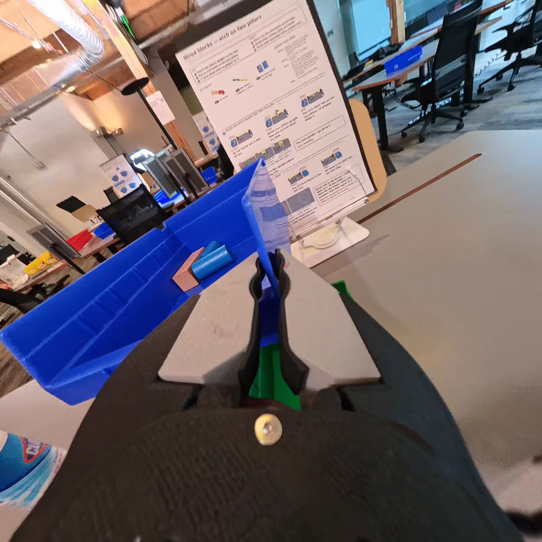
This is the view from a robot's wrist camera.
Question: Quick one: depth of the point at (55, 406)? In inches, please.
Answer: approximately 27 inches

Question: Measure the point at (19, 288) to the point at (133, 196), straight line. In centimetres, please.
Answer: approximately 156 centimetres

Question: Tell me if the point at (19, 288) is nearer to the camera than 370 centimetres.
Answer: yes

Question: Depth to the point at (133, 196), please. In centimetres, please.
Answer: approximately 195 centimetres

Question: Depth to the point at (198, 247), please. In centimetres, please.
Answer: approximately 40 centimetres

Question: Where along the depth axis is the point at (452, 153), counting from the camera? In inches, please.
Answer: approximately 31 inches

